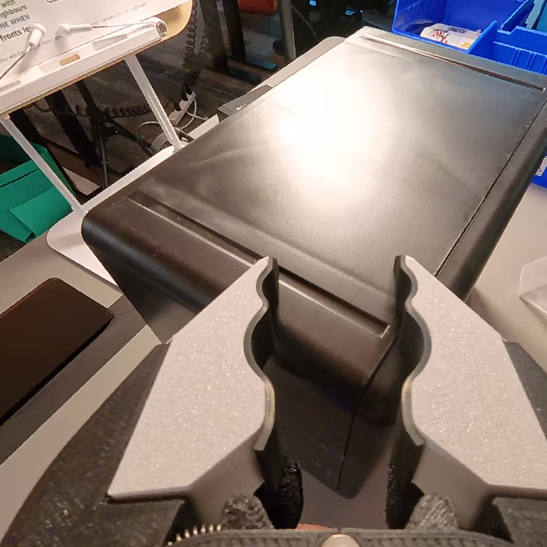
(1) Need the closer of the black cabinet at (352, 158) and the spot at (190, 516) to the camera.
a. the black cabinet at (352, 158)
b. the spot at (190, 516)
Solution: b.
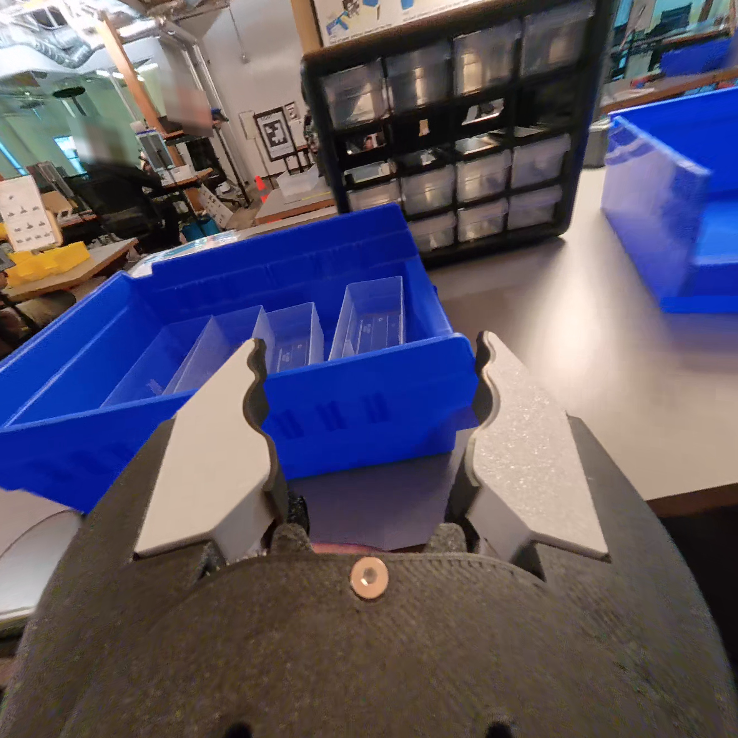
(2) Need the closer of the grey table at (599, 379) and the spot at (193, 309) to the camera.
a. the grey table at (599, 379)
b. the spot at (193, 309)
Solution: a.
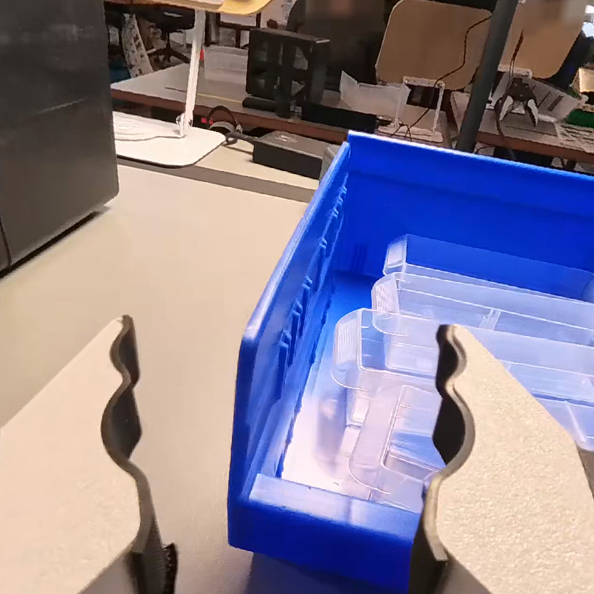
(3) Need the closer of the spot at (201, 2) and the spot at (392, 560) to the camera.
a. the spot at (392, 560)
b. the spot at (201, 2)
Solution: a.
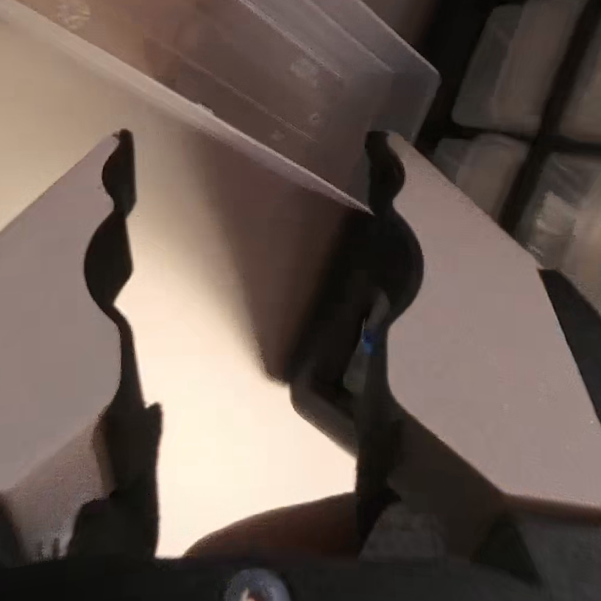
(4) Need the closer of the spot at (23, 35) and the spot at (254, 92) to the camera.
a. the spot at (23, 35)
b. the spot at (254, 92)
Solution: a.
